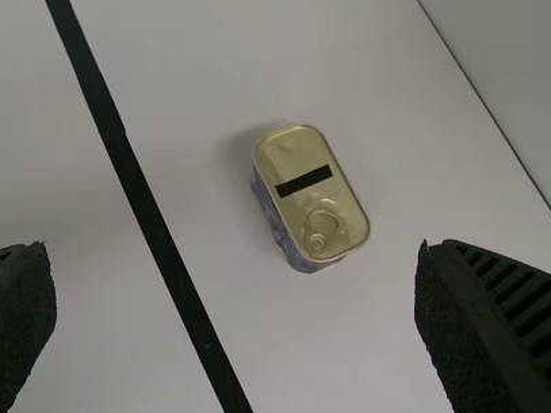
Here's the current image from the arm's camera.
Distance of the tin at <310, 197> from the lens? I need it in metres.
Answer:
0.375
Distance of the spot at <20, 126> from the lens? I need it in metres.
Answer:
0.406
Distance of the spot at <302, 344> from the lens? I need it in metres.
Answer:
0.383
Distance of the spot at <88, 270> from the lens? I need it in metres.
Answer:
0.376
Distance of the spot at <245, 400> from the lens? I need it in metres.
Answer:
0.363
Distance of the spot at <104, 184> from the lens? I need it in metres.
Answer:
0.401
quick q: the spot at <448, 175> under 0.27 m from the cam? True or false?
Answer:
false
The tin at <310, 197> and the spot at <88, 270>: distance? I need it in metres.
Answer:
0.166
